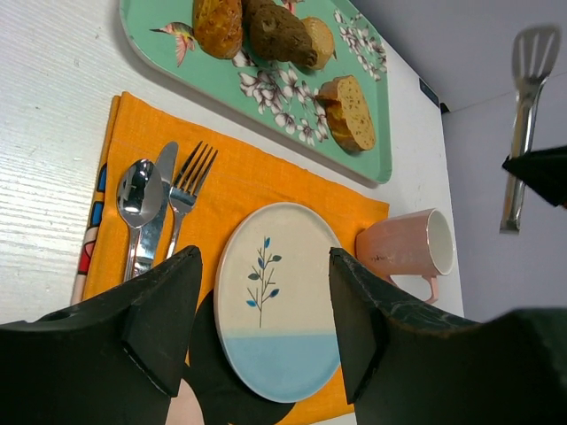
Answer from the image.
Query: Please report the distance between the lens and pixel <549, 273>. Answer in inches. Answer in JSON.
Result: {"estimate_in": 27.2}
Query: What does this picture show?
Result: Seen from above, a plate, a spoon, a knife and a fork lie on an orange cloth, with a pink mug on its side to the right, a green floral tray of bread-like food at the top, and dark gripper fingers in the foreground.
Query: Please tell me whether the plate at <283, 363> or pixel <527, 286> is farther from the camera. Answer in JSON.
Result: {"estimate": "pixel <527, 286>"}
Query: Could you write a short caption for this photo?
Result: A robot gripper hovers over a table setting with a plate, cutlery, a mug and a tray of food.
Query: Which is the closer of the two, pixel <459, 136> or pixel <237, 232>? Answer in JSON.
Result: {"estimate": "pixel <237, 232>"}
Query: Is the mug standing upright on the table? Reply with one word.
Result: No
